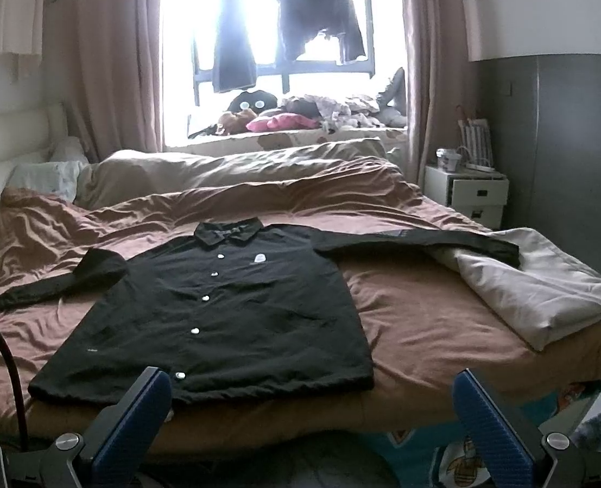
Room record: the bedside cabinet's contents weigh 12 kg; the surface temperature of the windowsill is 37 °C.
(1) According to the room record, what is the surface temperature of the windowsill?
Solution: 37 °C
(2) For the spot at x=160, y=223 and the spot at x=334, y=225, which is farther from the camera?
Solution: spot at x=160, y=223
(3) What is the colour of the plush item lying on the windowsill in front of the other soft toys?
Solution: Bright pink
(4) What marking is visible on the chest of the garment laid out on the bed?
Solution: A small white emblem
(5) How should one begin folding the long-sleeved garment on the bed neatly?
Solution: Fold both sleeves inward first
